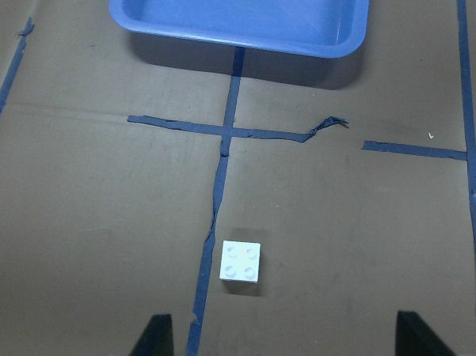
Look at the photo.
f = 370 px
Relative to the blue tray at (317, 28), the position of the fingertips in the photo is lower.
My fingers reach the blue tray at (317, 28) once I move 2 in right, 8 in up and 10 in forward.
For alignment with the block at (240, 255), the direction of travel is left.
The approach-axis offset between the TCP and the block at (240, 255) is 6 in.
